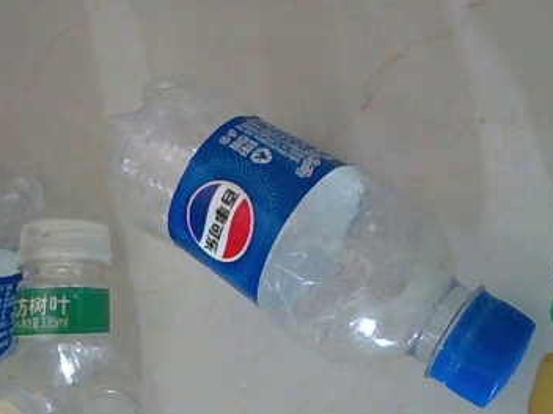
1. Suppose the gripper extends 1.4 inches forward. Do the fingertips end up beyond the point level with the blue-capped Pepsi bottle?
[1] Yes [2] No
[2] No
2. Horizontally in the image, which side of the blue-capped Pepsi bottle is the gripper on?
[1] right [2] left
[2] left
